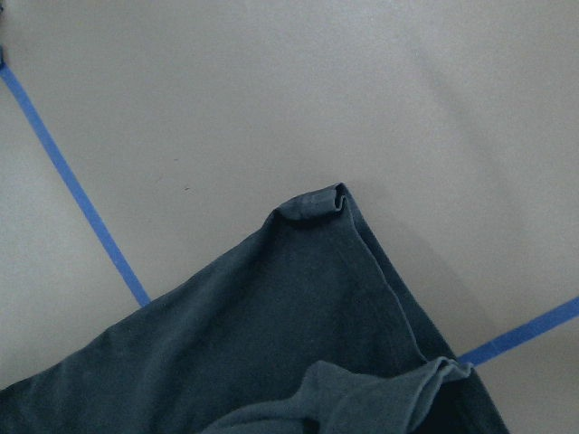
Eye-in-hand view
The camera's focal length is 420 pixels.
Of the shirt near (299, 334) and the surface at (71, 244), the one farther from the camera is the surface at (71, 244).
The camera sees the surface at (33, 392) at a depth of 31.7 cm.
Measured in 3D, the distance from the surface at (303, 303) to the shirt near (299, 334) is 2.0 cm.
